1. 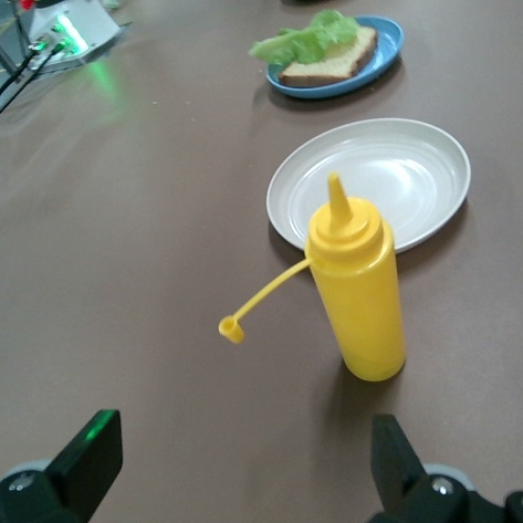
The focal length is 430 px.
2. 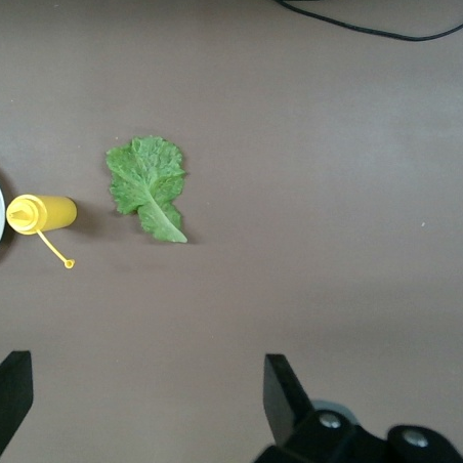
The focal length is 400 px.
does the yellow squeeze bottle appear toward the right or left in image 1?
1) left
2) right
2
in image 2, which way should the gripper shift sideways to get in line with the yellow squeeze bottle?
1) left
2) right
1
